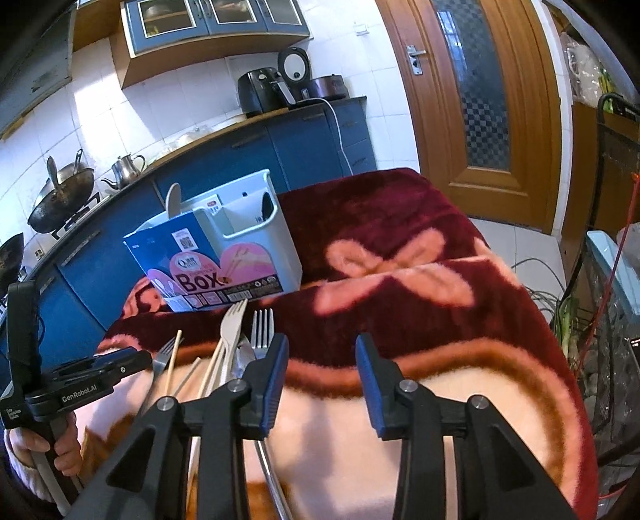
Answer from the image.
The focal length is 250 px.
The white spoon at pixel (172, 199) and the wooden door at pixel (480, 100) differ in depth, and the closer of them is the white spoon.
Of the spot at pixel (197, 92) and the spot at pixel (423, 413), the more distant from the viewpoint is the spot at pixel (197, 92).
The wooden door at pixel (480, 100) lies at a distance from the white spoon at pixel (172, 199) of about 137.1 cm.
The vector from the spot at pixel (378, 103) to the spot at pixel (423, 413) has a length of 154.9 cm.
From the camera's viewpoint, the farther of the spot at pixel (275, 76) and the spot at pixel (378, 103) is the spot at pixel (378, 103).
